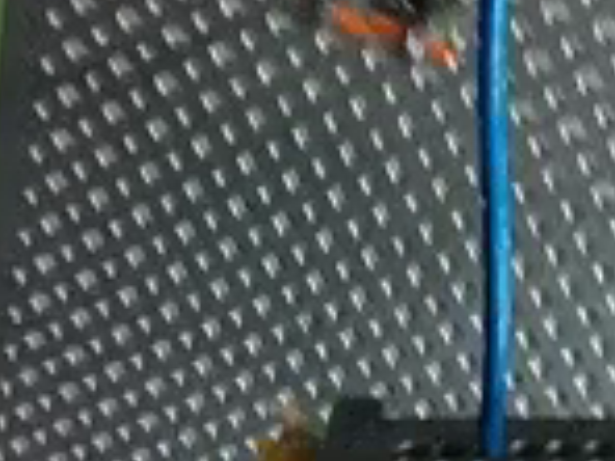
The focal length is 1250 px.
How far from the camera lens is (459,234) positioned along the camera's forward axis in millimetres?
494

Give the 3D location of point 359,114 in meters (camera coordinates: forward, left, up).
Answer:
(0.493, -0.020, 0.045)

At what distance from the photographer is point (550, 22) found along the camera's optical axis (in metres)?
0.453

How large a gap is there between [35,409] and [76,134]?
5.57 inches

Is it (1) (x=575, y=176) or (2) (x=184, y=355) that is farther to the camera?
(2) (x=184, y=355)

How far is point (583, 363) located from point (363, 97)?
137 millimetres

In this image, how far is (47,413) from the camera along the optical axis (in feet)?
1.987

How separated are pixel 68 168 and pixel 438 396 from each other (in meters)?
0.183

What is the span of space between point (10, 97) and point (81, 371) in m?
0.127

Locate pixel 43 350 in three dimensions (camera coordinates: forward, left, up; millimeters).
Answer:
(592, 118, -55)

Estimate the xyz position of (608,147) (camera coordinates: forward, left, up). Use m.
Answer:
(0.459, -0.112, 0.032)

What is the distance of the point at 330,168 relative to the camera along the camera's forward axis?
50.7 cm

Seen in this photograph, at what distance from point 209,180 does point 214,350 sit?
0.259ft

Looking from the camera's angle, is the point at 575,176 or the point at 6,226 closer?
the point at 575,176

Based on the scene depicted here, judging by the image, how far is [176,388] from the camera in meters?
0.573

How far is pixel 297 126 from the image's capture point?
19.90 inches

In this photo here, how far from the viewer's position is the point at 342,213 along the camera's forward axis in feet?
1.678

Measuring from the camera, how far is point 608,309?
482mm

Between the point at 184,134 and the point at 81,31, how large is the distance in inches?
2.22

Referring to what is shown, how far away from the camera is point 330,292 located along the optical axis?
52.7cm
